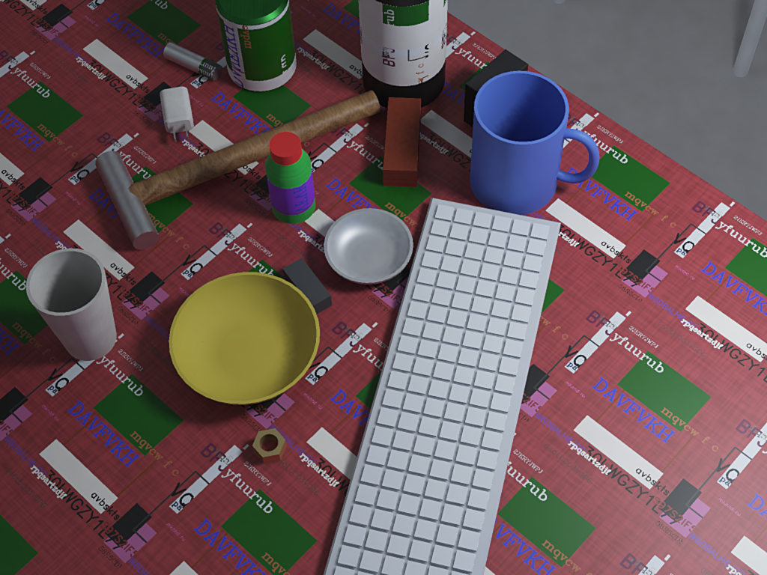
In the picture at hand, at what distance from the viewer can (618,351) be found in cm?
120.4

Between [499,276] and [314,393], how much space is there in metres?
0.21

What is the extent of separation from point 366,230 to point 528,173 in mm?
169

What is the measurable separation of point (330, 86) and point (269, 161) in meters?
0.18

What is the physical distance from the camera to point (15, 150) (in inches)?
52.81

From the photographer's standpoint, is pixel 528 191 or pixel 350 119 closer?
pixel 528 191

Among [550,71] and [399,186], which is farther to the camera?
[550,71]

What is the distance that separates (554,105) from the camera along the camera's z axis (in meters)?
1.24

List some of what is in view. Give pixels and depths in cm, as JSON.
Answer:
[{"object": "plug", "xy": [177, 110], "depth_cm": 133.5}, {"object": "bowl", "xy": [244, 338], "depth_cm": 121.5}]

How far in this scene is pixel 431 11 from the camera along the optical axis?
4.085 ft

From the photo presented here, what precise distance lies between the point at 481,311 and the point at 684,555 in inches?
11.24

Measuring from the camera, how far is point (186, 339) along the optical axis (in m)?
1.20

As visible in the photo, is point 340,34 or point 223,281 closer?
point 223,281

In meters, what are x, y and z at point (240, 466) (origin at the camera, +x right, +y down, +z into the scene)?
(-0.127, 0.159, 1.152)

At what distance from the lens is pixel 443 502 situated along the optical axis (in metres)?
1.12

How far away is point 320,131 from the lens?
132.7cm

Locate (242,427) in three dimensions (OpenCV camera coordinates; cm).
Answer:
(-12.8, 12.7, 117.2)

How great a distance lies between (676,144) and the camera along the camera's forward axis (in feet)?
7.71
